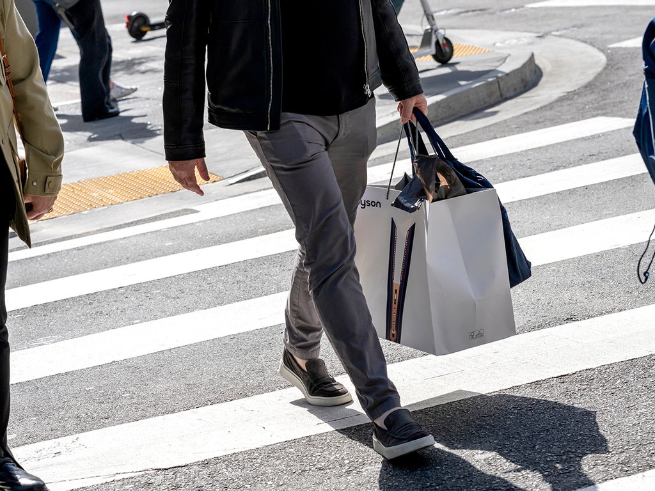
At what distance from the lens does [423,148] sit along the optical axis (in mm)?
4064

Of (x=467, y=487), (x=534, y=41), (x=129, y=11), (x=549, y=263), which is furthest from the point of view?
(x=129, y=11)

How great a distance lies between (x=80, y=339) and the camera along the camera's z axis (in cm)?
543

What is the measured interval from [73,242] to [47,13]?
160 inches

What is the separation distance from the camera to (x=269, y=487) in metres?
3.69

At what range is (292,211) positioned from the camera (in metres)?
3.82

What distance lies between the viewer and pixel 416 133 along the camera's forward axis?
409 cm

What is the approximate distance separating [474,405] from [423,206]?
0.75 metres

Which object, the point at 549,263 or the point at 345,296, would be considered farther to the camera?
the point at 549,263

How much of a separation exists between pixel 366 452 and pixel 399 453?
21cm

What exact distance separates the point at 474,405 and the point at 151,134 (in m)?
6.38

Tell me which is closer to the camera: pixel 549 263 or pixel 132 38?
pixel 549 263

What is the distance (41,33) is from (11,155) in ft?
24.8

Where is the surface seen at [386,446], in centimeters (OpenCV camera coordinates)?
(18, 62, 370)

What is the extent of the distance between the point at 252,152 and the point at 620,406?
540 cm

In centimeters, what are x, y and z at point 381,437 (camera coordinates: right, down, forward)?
(17, 60, 373)

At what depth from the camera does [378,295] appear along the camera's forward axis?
4158 millimetres

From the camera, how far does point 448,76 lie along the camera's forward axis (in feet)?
33.8

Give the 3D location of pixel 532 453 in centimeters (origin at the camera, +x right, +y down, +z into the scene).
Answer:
(64, 65, 370)

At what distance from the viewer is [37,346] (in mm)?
5388

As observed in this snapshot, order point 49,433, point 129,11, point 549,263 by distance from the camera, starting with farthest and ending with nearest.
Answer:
point 129,11, point 549,263, point 49,433

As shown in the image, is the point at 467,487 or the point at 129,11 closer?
the point at 467,487

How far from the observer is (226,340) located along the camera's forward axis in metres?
5.16
